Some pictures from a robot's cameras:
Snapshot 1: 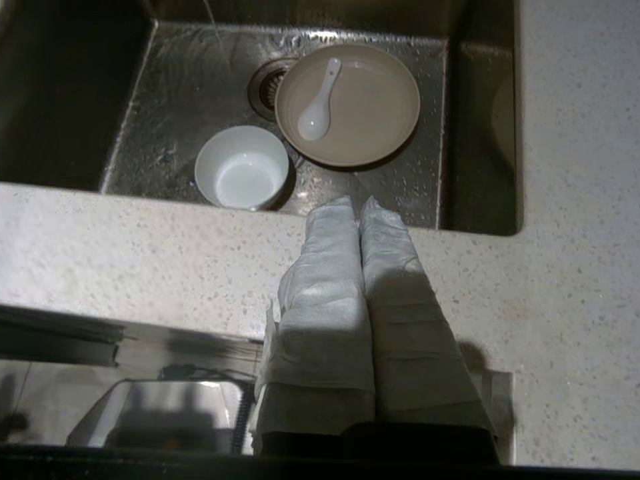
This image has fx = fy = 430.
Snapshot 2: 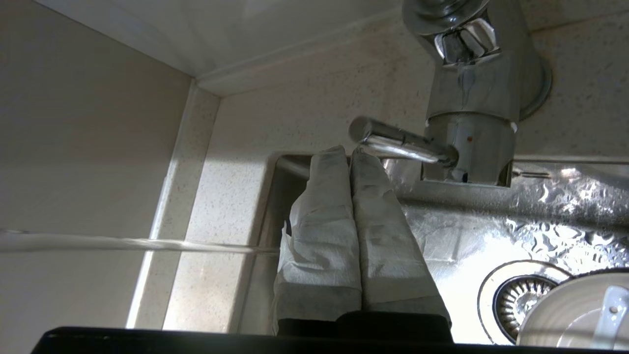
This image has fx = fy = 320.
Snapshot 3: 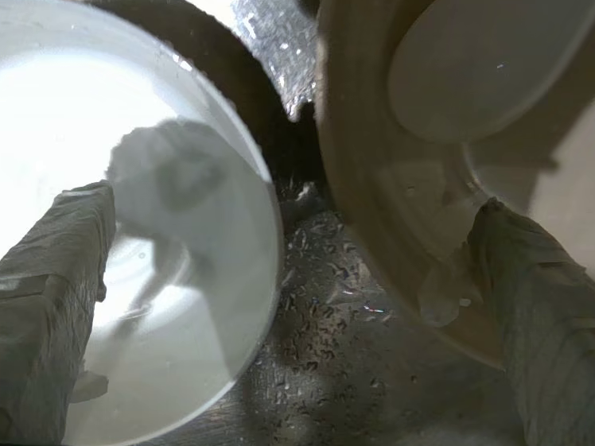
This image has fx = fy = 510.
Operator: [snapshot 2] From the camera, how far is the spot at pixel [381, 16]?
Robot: The depth is 10.1 inches.
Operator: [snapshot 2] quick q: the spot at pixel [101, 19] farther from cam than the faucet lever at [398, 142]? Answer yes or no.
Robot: Yes
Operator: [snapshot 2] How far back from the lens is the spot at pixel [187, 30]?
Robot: That's 13.8 inches.
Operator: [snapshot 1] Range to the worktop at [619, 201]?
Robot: Approximately 14.0 inches.
